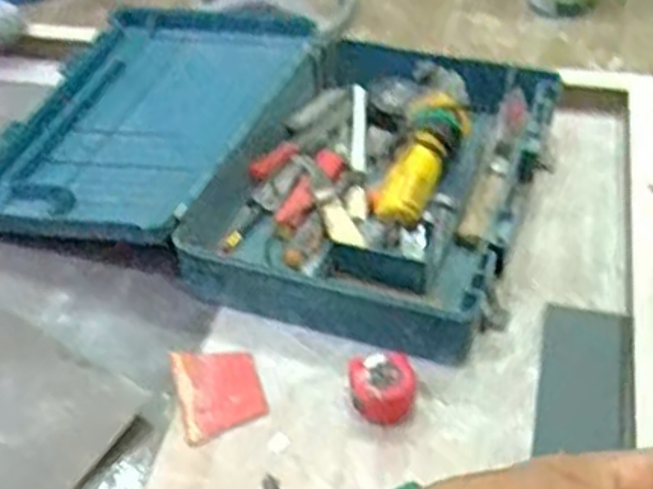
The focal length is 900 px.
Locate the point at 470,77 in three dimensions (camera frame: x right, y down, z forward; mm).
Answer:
(189, -219, 1201)

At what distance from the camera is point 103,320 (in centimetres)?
98.2

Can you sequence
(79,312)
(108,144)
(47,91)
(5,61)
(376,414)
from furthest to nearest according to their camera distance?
(5,61) → (47,91) → (108,144) → (79,312) → (376,414)

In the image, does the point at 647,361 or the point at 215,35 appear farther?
the point at 215,35

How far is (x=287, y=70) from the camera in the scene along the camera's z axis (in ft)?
3.874

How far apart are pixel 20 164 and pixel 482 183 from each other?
0.592 metres

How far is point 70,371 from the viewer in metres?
0.918

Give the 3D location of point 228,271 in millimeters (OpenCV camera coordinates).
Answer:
(-111, 31, 1014)

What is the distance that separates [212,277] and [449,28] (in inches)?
54.68

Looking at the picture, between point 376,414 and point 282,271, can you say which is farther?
point 282,271

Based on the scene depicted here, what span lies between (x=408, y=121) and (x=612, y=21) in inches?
48.75

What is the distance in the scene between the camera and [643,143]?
117.3cm

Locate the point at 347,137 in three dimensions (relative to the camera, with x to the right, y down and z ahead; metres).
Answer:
(0.028, -0.145, 1.221)

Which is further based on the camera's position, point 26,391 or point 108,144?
point 108,144

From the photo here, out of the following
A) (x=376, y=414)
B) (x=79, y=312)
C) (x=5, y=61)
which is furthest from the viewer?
(x=5, y=61)

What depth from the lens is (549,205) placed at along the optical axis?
115.6 cm

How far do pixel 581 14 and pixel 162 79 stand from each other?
127.8 centimetres

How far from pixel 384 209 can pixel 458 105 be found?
19.6 cm

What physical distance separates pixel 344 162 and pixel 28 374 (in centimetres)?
48.6

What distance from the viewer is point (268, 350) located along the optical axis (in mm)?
952

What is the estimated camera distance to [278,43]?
4.232ft

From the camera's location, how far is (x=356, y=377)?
2.898ft

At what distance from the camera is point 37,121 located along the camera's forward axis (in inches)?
47.42
